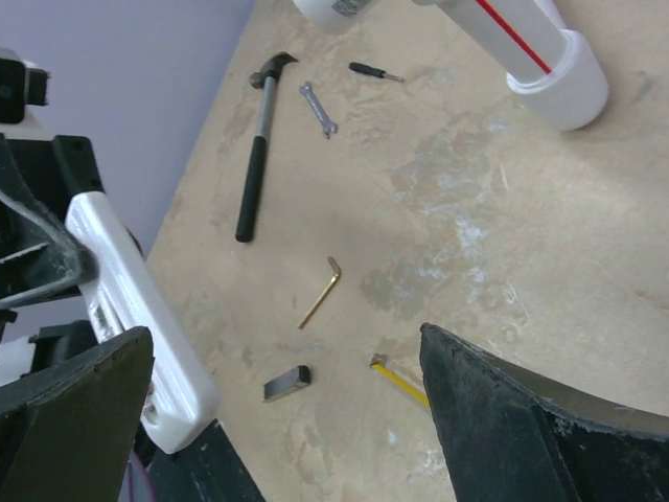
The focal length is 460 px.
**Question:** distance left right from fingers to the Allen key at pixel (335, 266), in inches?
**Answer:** 1.5 inches to the right.

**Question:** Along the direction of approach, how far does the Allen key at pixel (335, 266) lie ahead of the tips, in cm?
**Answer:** About 16.0 centimeters.

